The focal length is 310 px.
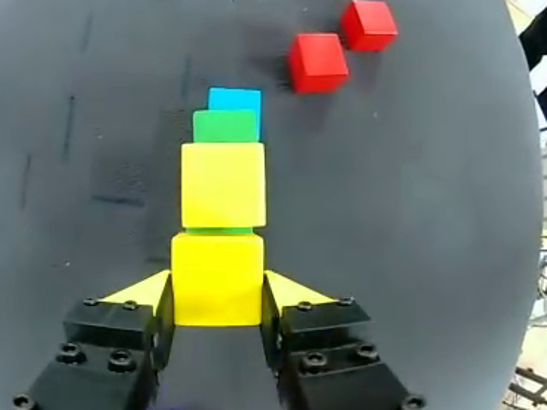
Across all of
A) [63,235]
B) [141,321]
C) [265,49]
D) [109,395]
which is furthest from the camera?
[265,49]

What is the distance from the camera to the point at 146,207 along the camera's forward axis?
192mm

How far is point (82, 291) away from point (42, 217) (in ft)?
0.20

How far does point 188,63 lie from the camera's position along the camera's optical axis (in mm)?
197

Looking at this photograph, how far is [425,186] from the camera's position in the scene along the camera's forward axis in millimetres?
227

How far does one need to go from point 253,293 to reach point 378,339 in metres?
0.16

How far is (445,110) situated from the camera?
0.23m

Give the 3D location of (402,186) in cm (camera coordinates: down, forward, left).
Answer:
(-1.1, 22.3, -9.8)

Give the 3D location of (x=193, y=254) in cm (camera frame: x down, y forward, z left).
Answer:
(1.8, 10.9, 2.8)

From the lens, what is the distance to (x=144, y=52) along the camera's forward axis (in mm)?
192

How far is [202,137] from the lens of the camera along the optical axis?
141 millimetres

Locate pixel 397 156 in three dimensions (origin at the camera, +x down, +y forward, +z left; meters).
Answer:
(-0.033, 0.223, -0.095)

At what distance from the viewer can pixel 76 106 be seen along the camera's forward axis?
0.600 feet

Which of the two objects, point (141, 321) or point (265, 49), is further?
point (265, 49)

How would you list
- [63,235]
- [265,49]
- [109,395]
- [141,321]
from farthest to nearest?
[265,49], [63,235], [141,321], [109,395]

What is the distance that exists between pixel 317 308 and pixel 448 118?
223 mm

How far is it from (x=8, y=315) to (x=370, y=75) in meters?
0.34

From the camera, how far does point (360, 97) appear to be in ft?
0.72

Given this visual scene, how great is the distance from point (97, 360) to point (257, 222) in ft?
0.22

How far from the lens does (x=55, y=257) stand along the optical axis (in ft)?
0.59

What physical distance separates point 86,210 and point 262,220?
0.14 meters

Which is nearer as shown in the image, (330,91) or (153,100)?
(153,100)

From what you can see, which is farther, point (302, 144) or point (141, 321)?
point (302, 144)
